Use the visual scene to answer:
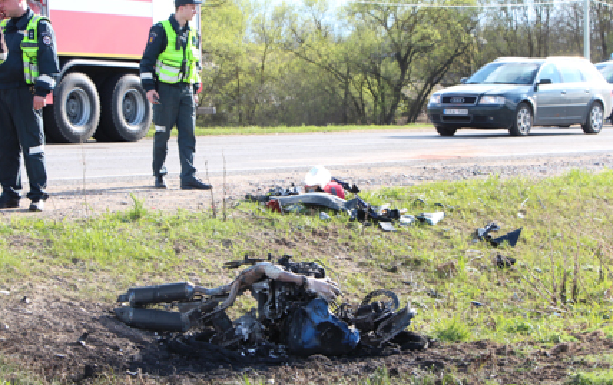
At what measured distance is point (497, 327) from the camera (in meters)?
4.91

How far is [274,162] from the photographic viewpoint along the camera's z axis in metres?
10.6

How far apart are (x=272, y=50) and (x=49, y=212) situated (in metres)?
48.1

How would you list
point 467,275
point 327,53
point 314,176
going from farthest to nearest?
point 327,53, point 314,176, point 467,275

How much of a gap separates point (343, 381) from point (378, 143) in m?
10.7

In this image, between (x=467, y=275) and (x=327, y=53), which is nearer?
(x=467, y=275)

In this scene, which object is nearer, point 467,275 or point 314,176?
point 467,275

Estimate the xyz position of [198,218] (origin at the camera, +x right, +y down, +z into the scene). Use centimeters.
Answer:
(-89, 21, 630)

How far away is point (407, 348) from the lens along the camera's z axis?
4.31 m

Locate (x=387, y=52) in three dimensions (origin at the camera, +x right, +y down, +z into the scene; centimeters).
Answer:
(538, -932, 5087)

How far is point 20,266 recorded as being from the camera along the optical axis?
190 inches

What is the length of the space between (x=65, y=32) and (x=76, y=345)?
1092cm

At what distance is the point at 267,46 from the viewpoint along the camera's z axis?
5365cm

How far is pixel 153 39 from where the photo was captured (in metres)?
7.86

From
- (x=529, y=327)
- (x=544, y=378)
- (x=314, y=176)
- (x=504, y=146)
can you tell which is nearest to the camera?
(x=544, y=378)

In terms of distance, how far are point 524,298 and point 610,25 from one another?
53.3 m

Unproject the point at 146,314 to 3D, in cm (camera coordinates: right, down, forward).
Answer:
(-93, 71, 444)

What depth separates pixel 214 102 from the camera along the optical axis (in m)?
50.5

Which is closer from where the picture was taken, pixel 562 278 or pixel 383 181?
pixel 562 278

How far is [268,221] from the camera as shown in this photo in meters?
6.43

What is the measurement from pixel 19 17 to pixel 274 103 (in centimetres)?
4584

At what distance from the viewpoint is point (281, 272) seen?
14.2 feet

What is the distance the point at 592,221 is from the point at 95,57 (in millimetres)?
9973
